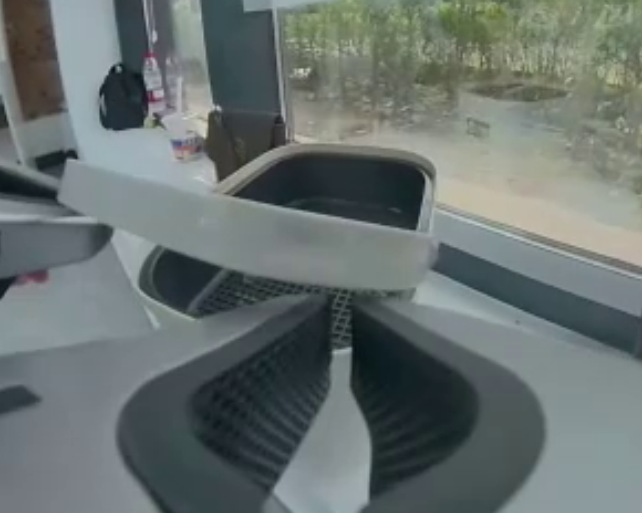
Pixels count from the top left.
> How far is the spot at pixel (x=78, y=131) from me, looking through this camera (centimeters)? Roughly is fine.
112 centimeters
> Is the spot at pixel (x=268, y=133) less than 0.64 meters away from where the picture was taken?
Yes
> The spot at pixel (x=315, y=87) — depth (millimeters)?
556 millimeters
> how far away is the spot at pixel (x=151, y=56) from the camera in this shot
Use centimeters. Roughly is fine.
101 centimeters
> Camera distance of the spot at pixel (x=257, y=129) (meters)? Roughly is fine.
0.47 meters
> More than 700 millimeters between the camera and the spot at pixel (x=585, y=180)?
No
